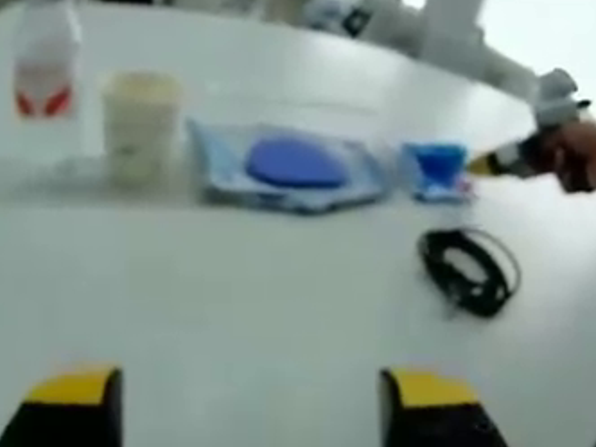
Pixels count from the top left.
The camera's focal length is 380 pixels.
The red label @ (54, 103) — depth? Approx. 216 millimetres
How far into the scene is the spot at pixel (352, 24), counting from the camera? Approx. 2370 millimetres
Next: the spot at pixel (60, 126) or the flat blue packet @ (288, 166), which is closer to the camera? The spot at pixel (60, 126)
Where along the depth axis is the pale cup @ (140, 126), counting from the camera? Approx. 255 millimetres
